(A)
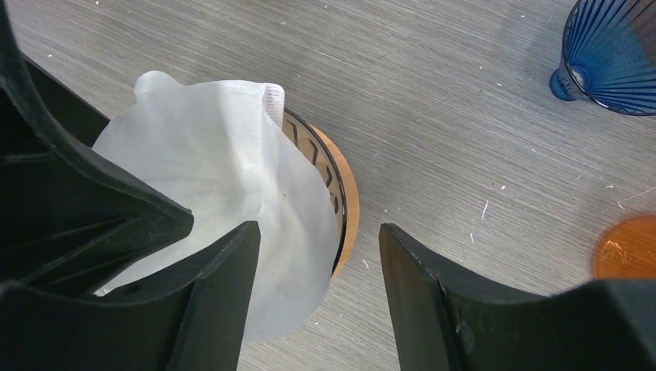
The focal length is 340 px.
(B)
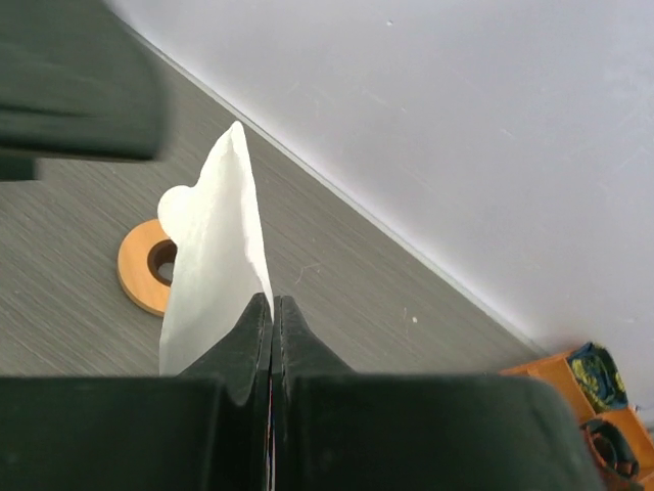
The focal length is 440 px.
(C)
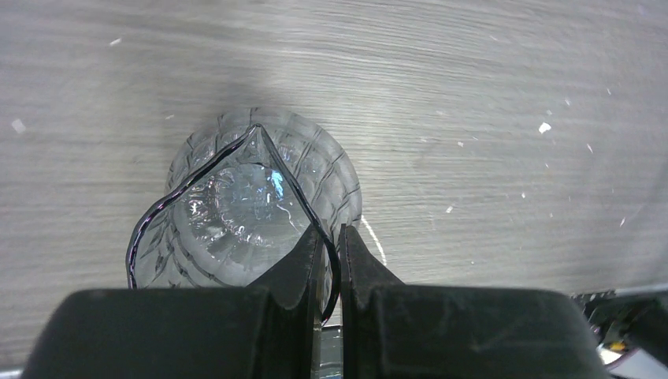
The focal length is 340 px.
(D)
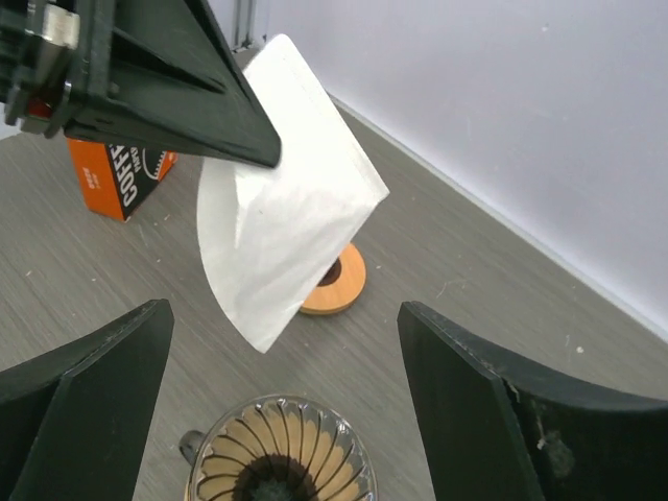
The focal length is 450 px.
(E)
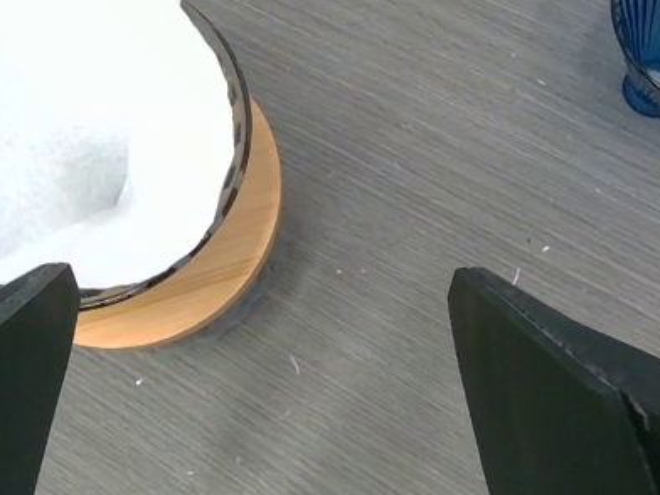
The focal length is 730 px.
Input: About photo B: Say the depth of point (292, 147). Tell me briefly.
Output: Along the camera's viewing axis, point (292, 147) is 700mm out.
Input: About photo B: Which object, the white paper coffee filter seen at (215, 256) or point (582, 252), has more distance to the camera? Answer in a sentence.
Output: Of the white paper coffee filter seen at (215, 256) and point (582, 252), the more distant from the viewpoint is point (582, 252).
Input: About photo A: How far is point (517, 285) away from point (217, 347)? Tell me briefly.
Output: Measured point to point, point (517, 285) and point (217, 347) are 278mm apart.
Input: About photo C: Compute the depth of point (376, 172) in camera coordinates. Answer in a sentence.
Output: The distance from the camera to point (376, 172) comes out to 257mm.
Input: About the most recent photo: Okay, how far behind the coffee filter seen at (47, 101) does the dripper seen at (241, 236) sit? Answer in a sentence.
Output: Taking the coffee filter seen at (47, 101) as the reference, the dripper seen at (241, 236) is farther away by 56mm.
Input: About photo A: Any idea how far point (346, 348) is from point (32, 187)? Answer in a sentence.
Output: A straight line from point (346, 348) to point (32, 187) would be 274mm long.
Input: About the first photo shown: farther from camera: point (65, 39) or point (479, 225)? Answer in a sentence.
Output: Between point (479, 225) and point (65, 39), the one that lies farther from the camera is point (65, 39).
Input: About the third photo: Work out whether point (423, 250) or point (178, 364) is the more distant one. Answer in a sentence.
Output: As for point (423, 250) and point (178, 364), the farther away is point (423, 250).
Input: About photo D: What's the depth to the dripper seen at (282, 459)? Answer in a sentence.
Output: The z-distance from the camera to the dripper seen at (282, 459) is 313mm.
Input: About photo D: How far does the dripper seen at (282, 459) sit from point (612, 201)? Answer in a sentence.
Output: A straight line from point (612, 201) to the dripper seen at (282, 459) would be 525mm long.
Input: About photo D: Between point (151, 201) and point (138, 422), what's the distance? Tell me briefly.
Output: Point (138, 422) lies at a distance from point (151, 201) of about 491mm.
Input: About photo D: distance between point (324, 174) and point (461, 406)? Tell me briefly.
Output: Measured in 3D, the distance from point (324, 174) to point (461, 406) is 131mm.
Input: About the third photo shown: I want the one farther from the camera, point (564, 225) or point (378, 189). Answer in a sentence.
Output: Comparing point (564, 225) with point (378, 189), the object at greater depth is point (564, 225).
